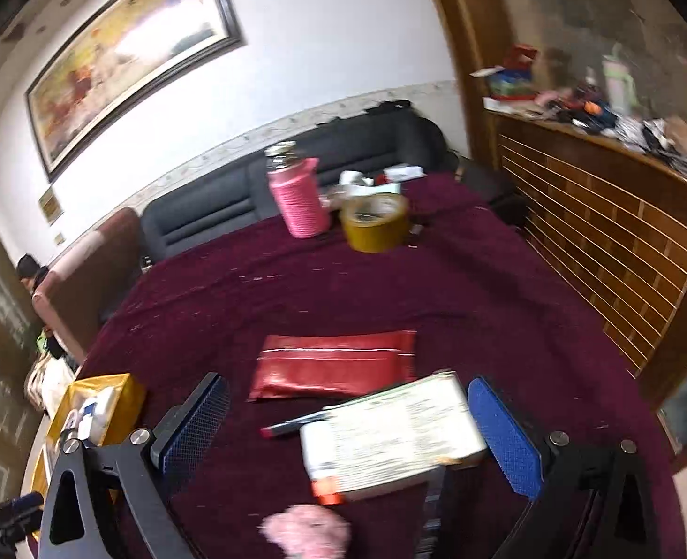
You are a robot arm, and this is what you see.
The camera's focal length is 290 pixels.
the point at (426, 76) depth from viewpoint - 53.4 in
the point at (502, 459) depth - 2.7 in
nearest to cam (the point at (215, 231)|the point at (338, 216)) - the point at (338, 216)
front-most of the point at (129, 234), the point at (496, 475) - the point at (496, 475)
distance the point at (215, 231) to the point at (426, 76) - 59.9 in
